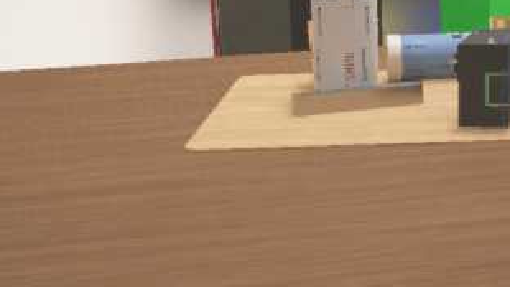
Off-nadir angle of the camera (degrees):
76 deg
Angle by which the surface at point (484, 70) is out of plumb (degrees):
0 deg
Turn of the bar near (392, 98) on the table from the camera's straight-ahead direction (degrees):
79 deg
